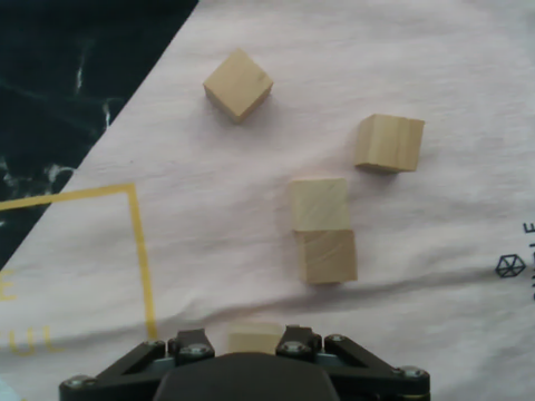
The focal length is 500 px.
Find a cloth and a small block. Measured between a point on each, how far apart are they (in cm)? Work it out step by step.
Cloth: pixel (453, 62), depth ≈ 32.3 cm
Small block: pixel (326, 246), depth ≈ 29.1 cm
Difference in the image plane ≈ 14.3 cm
Depth difference = 32.3 - 29.1 = 3.2 cm
Straight-line distance = √(difference in the image plane² + depth difference²) = √(14.3² + 3.2²) = 14.7 cm
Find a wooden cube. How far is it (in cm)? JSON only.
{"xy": [254, 338], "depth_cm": 29.5}
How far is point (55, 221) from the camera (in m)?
0.314
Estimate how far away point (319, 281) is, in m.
0.291
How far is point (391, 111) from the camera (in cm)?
32.2
